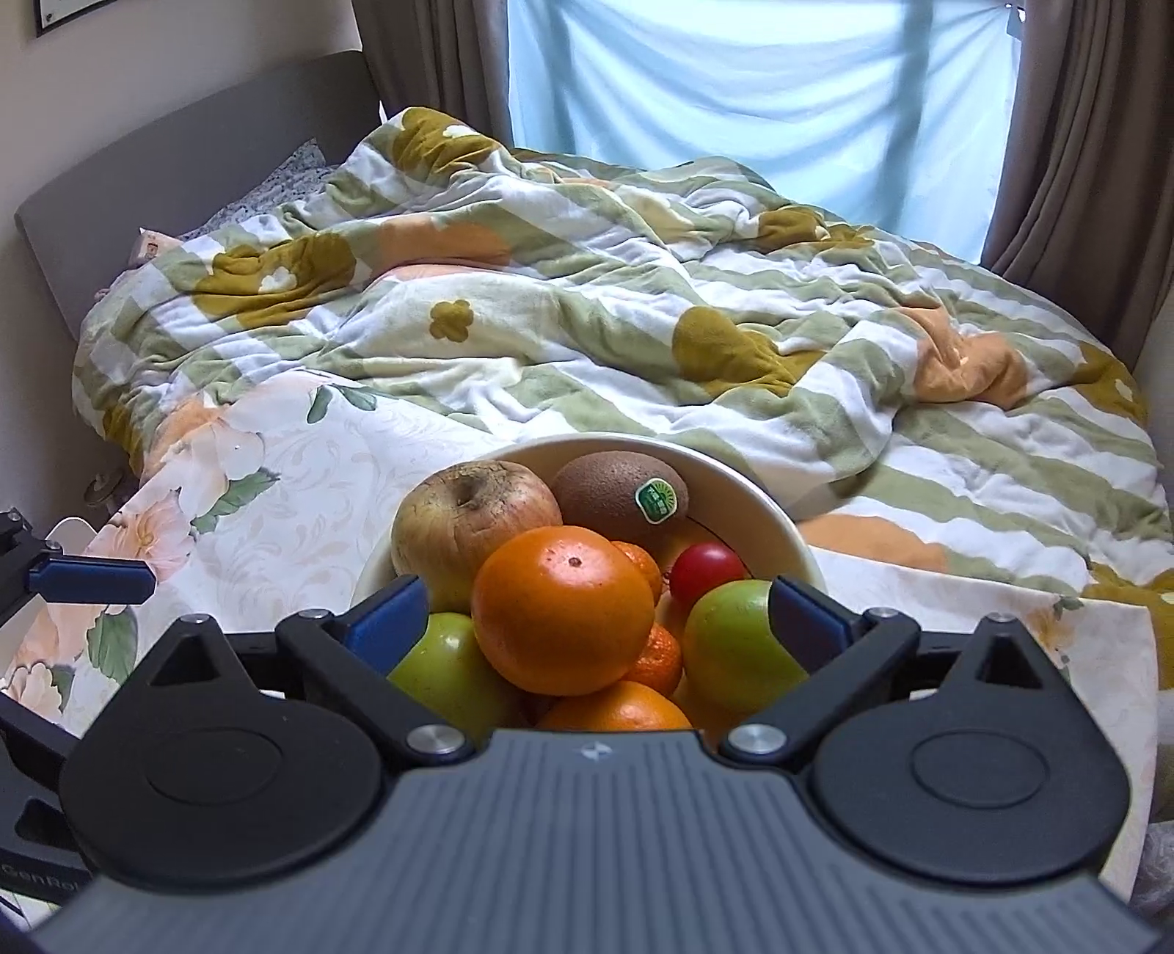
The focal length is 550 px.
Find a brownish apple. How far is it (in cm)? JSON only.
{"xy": [470, 529], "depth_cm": 19.1}
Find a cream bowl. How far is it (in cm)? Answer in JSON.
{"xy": [764, 507], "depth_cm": 23.6}
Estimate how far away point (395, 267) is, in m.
0.82
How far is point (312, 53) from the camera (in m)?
1.08
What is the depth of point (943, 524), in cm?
45.1
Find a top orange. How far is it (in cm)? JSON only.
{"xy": [566, 610], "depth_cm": 15.4}
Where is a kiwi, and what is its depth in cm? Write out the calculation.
Position in the image: (617, 485)
Edge pixels: (554, 479), (687, 510)
Apparent span = √((687 − 554)² + (510 − 479)²) = 137 px
Real span ≈ 6.1 cm
Distance = focal length × real span / apparent span = 550 × 6.1 / 137 = 24.5 cm
